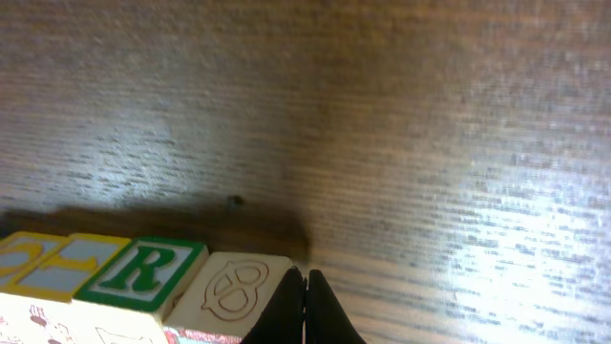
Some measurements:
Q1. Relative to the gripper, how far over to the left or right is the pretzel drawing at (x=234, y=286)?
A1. 20mm left

